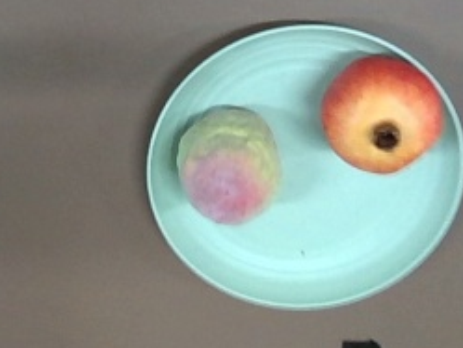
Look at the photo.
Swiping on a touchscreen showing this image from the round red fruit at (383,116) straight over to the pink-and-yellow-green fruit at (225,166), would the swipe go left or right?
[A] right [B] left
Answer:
B
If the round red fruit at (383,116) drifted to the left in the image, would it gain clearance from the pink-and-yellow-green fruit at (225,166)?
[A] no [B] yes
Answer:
A
